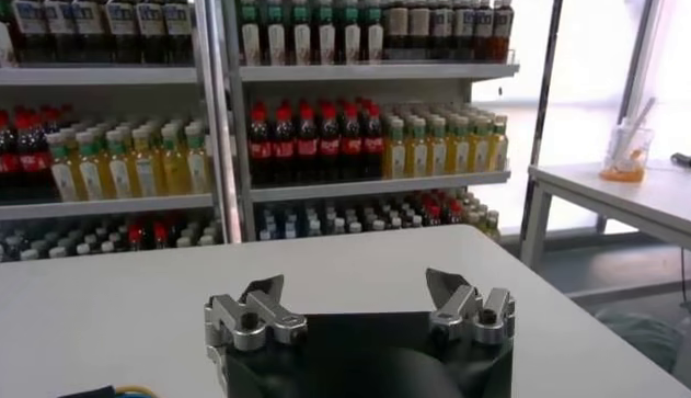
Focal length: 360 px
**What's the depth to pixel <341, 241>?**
About 0.610 meters

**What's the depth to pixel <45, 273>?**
About 0.513 meters

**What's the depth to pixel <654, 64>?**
About 1.965 meters

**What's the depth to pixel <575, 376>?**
About 0.334 meters

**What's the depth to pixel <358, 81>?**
About 1.405 meters

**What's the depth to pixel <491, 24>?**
About 1.133 meters

